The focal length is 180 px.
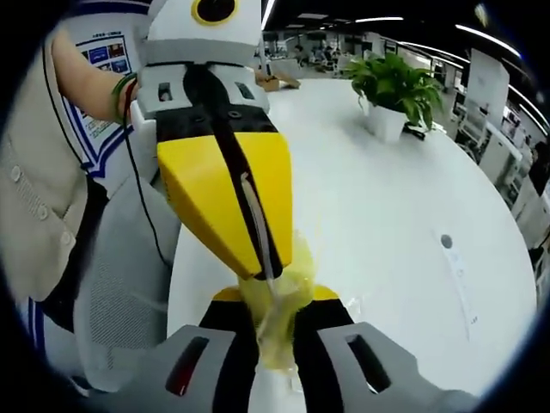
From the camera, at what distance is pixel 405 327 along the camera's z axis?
19.1cm

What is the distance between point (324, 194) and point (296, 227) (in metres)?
0.11

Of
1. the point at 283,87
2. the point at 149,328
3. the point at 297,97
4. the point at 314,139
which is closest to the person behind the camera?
the point at 149,328

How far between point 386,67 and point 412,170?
13.11 inches

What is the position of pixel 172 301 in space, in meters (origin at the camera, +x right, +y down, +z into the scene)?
(-0.196, 0.185, 0.266)

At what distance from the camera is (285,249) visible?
52 mm

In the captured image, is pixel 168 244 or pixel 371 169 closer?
pixel 168 244

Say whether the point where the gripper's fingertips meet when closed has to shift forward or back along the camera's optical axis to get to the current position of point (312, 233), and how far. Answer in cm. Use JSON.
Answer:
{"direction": "forward", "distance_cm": 21.6}

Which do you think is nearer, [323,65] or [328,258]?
[328,258]

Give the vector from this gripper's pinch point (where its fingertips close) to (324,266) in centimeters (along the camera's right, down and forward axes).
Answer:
(7.3, 5.3, 16.8)

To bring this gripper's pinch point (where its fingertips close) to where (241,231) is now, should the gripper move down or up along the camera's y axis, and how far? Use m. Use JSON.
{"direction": "up", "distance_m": 0.048}

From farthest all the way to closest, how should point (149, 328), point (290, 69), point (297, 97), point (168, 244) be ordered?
point (290, 69) > point (297, 97) > point (168, 244) > point (149, 328)

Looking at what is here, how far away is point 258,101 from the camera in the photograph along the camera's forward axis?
0.273 ft

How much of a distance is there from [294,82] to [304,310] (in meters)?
1.41

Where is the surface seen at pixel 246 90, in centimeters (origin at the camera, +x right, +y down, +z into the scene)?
(-1.7, -6.4, 8.7)

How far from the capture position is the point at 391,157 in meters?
0.48

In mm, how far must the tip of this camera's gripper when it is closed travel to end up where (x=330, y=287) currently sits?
182

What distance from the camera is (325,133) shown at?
60.5 centimetres

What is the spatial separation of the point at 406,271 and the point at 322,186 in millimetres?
273

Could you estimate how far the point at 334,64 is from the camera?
401.9 cm

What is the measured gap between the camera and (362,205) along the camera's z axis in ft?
1.23

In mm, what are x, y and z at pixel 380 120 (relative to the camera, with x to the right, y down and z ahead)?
(359, -289, 502)

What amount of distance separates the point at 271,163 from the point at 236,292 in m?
0.07

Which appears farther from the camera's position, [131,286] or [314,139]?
[314,139]

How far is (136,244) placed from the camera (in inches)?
10.48

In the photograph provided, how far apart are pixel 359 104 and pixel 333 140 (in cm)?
51.7

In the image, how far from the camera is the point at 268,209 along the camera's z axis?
54 mm
